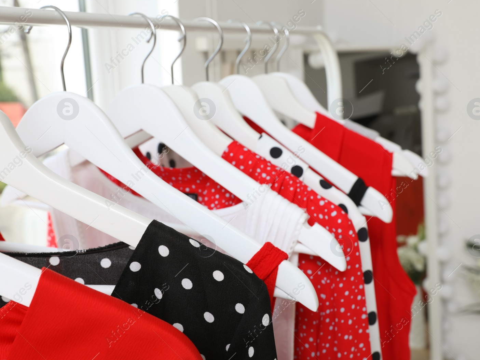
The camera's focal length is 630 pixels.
sensor-to-hanger metal hook located at column 68, row 43 distance - 49.6 centimeters
the white wooden hanger located at column 131, row 171-the spot at column 362, row 144 closer to camera - The white wooden hanger located at column 131, row 171
direct distance the hanger metal hook located at column 68, row 43–the white wooden hanger located at column 131, row 171 - 12.6 centimeters
depth reading for the spot at column 310, row 156 - 55.7 centimeters
dist the spot at column 310, row 156 to the spot at column 172, row 116 - 13.2 centimeters
d_depth(the spot at column 172, row 116, the spot at column 135, row 227) - 8.1 centimeters
